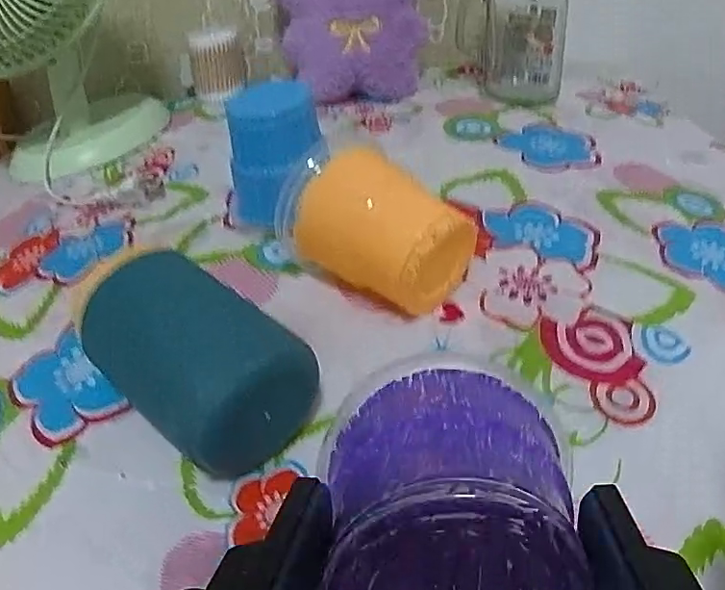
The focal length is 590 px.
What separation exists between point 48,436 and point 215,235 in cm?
17.0

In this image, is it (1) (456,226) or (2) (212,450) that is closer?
(2) (212,450)

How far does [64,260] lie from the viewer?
0.37 meters

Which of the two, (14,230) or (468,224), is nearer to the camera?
(468,224)

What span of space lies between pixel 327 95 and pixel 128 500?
0.43 meters

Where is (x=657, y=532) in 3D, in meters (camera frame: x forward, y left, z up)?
(0.185, -0.107, -0.087)

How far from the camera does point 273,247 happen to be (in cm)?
35.5

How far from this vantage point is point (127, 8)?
0.56m

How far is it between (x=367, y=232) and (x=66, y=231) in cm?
25.8

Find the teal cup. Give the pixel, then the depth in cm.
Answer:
[200, 361], 20.9 cm

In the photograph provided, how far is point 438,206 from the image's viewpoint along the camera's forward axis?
0.908 feet

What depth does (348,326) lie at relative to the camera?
292mm

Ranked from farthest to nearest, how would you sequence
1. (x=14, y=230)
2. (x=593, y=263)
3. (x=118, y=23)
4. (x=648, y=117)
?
1. (x=118, y=23)
2. (x=648, y=117)
3. (x=14, y=230)
4. (x=593, y=263)

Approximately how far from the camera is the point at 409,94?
55.4 centimetres

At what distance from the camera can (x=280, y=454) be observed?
234 mm

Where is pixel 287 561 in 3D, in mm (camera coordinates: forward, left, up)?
(87, 13, -42)

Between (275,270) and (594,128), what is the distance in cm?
32.2

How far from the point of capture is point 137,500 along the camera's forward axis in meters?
0.22

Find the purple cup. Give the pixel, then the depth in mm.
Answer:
(455,544), 93 mm
